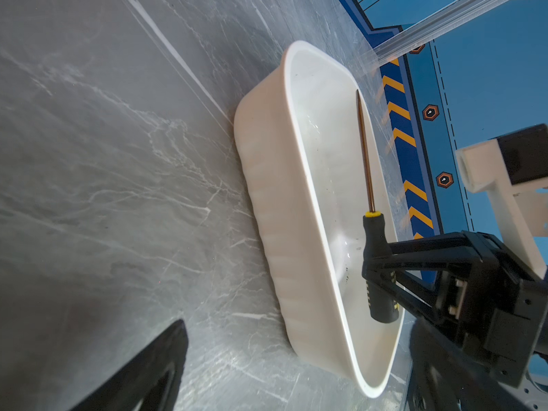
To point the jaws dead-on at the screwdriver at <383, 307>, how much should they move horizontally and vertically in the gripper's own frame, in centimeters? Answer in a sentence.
The in-plane displacement from the gripper axis to the screwdriver at <383, 307> amounts to 7.3 centimeters to the right and 8.1 centimeters down.
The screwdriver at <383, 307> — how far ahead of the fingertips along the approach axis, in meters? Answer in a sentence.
In the pointing direction, the distance still to close between the jaws and the screwdriver at <383, 307> is 0.080 meters.
